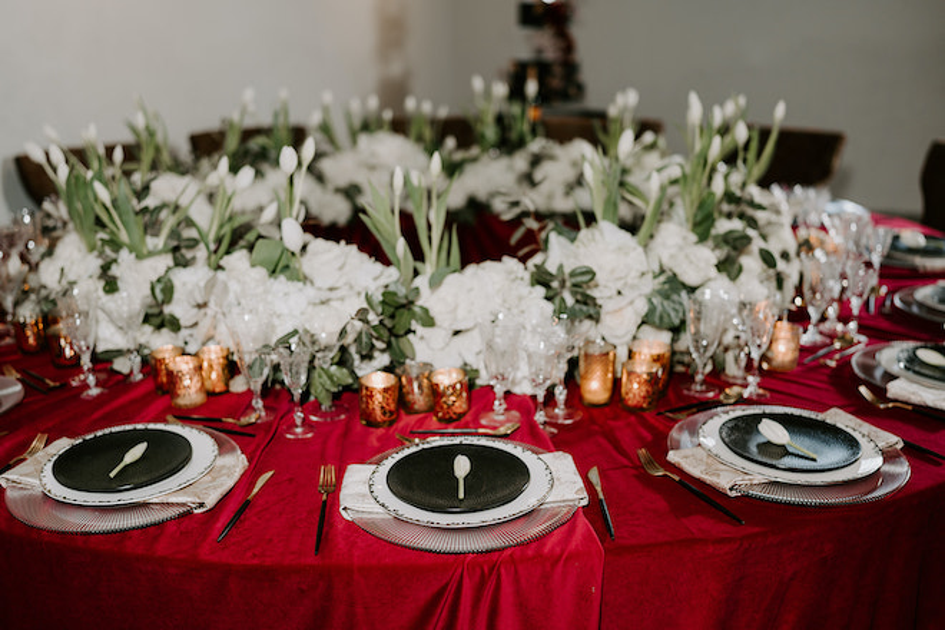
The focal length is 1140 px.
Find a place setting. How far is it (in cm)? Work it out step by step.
Pixel: (791, 454)
Endpoints: (667, 443), (908, 468)
Apparent size = √((908 - 667)² + (468 - 443)²) = 242 px
Real size ≈ 38.8 cm
Distance from the camera = focal length · real size / apparent size = 1140 · 38.8 / 242 = 182.8 cm
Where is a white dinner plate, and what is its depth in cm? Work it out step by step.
Pixel: (468, 517)
Endpoints: (370, 491), (553, 483)
Apparent size = √((553 - 370)² + (491 - 483)²) = 183 px
Real size ≈ 27.4 cm
Distance from the camera = focal length · real size / apparent size = 1140 · 27.4 / 183 = 170.7 cm
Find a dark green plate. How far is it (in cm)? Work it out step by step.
Pixel: (443, 484)
Endpoints: (387, 480), (529, 477)
Apparent size = √((529 - 387)² + (480 - 477)²) = 142 px
Real size ≈ 21.6 cm
Distance from the camera = focal length · real size / apparent size = 1140 · 21.6 / 142 = 173.4 cm
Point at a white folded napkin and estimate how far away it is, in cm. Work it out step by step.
Pixel: (367, 501)
Endpoints: (338, 496), (582, 481)
Apparent size = √((582 - 338)² + (496 - 481)²) = 244 px
Real size ≈ 37.4 cm
Distance from the camera = focal length · real size / apparent size = 1140 · 37.4 / 244 = 174.7 cm
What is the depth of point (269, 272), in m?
2.217
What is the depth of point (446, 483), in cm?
173.4
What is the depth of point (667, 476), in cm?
181.9
